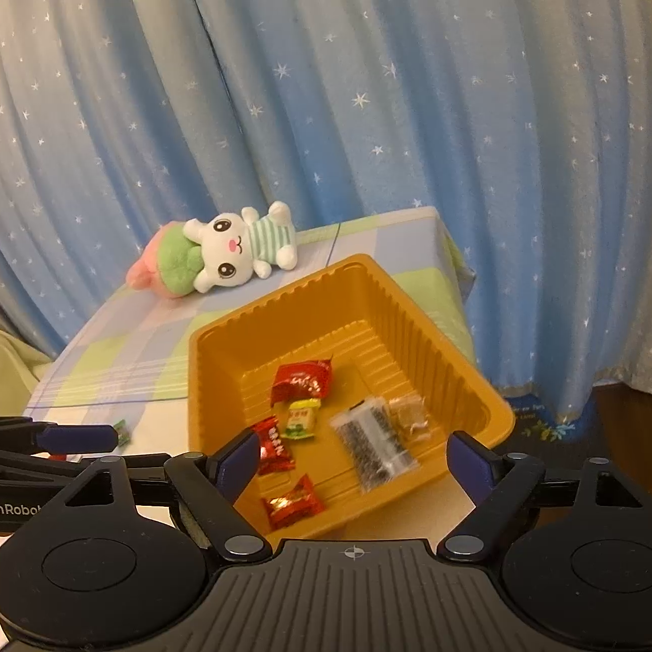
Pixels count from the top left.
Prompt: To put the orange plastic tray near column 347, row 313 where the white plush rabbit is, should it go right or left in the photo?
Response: Left.

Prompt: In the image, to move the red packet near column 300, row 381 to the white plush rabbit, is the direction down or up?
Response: Up.

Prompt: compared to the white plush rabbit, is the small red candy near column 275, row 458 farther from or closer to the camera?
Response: Closer.

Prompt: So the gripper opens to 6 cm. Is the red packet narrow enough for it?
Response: Yes.

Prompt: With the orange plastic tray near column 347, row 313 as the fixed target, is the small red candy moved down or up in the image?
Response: Up.

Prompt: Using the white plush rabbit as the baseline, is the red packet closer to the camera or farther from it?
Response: Closer.

